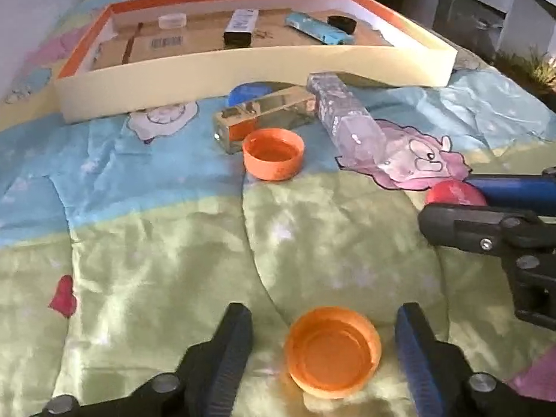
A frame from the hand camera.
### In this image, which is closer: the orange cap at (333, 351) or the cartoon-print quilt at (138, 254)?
The orange cap.

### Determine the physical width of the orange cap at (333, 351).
3.0 centimeters.

